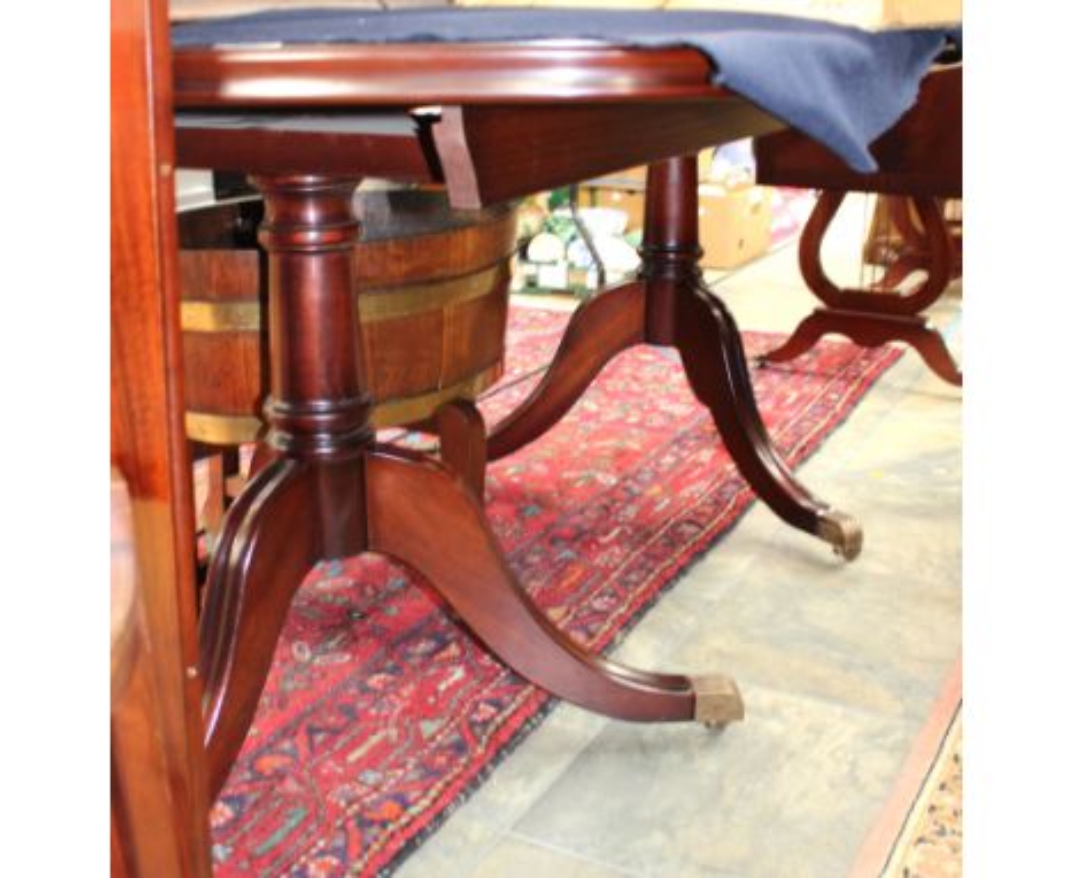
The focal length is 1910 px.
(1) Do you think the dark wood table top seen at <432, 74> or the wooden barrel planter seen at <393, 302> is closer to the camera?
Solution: the dark wood table top
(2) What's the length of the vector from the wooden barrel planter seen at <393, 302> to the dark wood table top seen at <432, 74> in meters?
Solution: 1.14 metres
